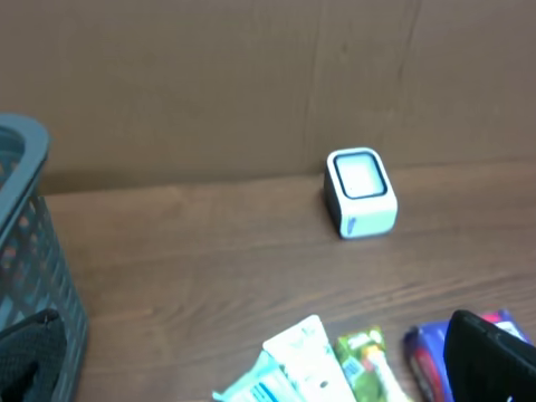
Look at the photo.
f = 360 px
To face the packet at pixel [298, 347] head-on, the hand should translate 5.9 cm right and 27.0 cm down.
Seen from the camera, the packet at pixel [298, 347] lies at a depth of 42.7 cm.
